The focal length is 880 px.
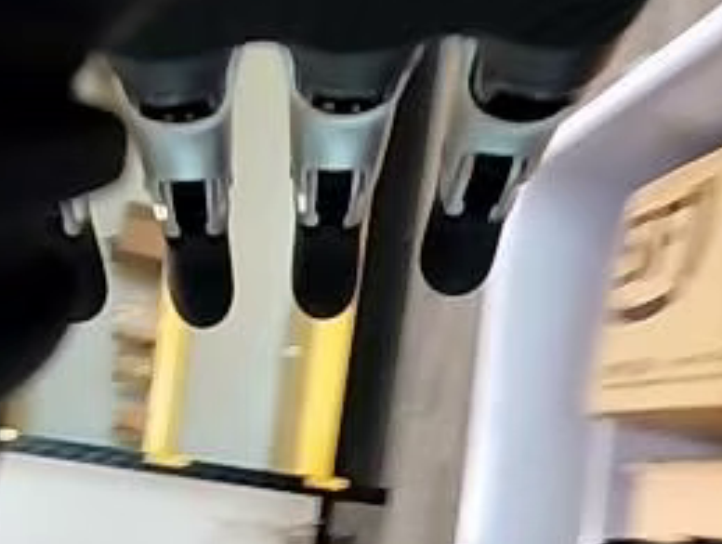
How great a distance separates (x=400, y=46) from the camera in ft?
0.275

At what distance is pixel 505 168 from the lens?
15.1 centimetres

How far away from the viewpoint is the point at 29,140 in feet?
0.187

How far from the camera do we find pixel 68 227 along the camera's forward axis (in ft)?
0.233

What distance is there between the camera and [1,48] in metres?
0.053

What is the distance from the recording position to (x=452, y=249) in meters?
0.172

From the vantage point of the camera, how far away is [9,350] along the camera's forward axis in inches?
2.42

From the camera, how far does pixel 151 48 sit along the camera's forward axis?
79 mm
